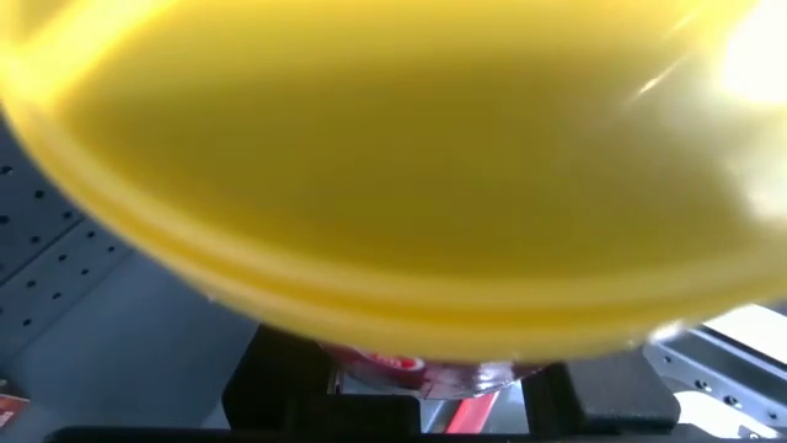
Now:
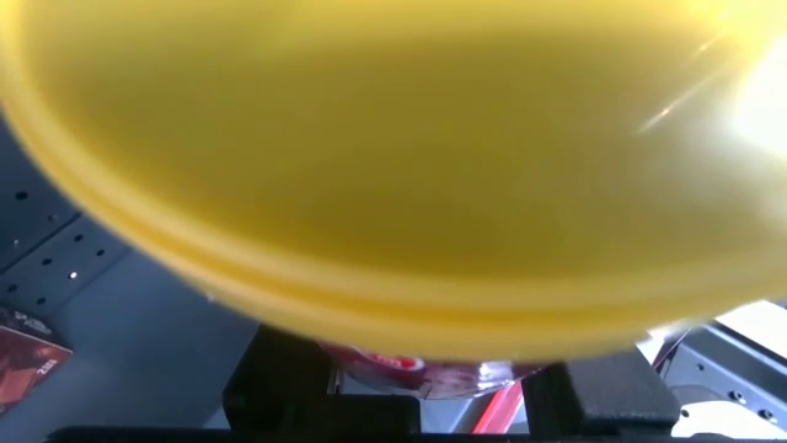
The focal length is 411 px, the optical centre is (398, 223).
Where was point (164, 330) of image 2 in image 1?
[127, 370]
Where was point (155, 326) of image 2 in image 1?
[117, 367]
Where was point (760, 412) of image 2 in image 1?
[725, 399]
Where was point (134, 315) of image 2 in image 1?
[95, 357]
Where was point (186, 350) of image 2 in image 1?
[150, 388]
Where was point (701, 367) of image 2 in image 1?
[669, 359]
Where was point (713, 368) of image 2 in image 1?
[683, 361]
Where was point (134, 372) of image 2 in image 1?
[97, 416]
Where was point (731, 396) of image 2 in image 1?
[697, 385]
